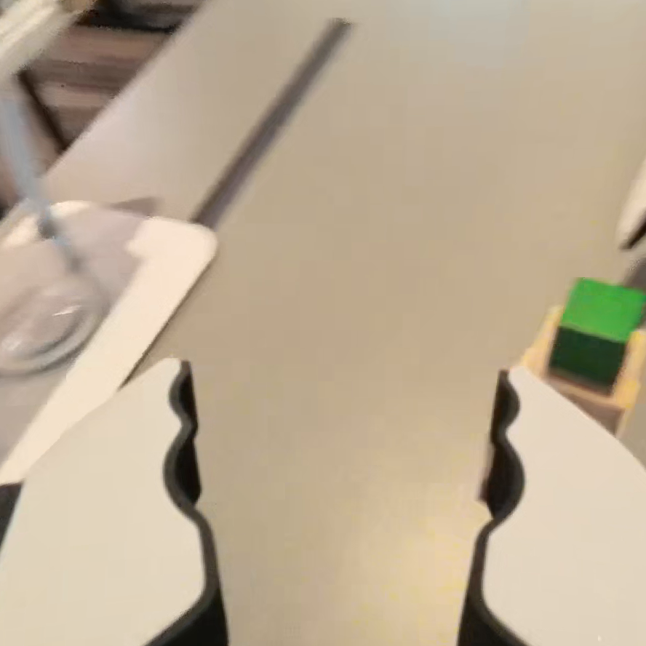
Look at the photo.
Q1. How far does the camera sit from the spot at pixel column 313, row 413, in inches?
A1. The depth is 13.0 in.

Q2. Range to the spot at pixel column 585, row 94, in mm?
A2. 487 mm or so.

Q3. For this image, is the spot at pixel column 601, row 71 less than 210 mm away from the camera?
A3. No.

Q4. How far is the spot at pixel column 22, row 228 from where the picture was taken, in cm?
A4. About 48.1 cm from the camera.

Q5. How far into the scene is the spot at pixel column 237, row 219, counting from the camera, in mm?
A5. Around 454 mm.

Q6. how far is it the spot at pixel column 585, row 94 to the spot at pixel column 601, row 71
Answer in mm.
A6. Looks like 35 mm.

